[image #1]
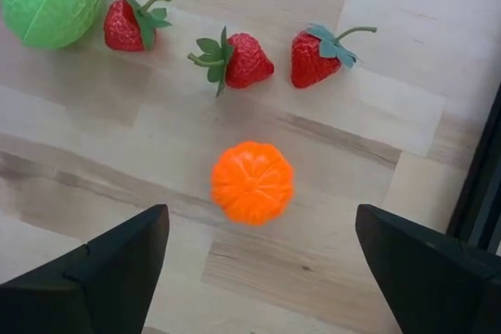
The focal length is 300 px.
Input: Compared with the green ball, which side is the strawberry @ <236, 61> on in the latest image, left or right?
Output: right
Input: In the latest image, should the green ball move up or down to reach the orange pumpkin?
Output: down
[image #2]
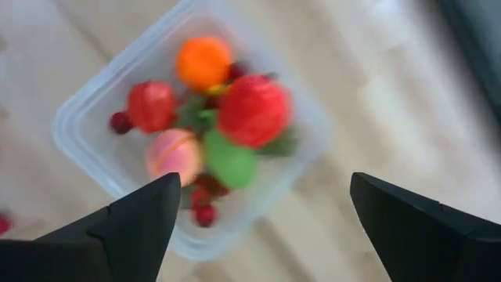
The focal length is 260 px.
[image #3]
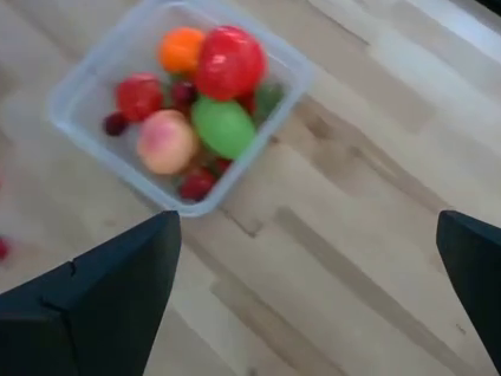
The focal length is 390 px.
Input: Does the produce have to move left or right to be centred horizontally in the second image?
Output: right
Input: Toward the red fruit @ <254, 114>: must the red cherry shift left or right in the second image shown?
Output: right
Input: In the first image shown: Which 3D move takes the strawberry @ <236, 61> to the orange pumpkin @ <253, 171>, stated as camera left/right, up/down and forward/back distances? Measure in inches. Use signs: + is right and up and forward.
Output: (0.4, -2.5, -0.2)
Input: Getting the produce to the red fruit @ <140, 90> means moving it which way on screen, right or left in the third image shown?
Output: left
